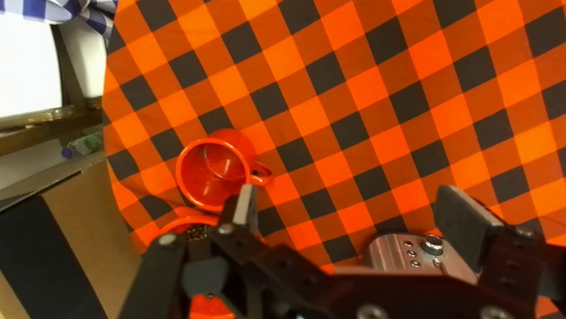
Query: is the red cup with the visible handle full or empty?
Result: Looks empty
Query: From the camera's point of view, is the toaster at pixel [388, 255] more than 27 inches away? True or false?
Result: false
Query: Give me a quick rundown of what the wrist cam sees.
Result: A table with an orange and black checkered cloth has a red cup on it, and more red crockery partly hidden behind the dark gripper. A silver appliance with buttons and a knob sits at the bottom, between the gripper jaws. On the left, past the table edge, there's a brown panel with a black stripe, some shelving and a bit of blue and white checked cloth.
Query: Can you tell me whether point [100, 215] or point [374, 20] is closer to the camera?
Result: point [374, 20]
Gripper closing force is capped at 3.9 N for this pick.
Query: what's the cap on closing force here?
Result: Closing force is capped at 3.9 N.
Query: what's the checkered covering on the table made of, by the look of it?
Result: Fabric
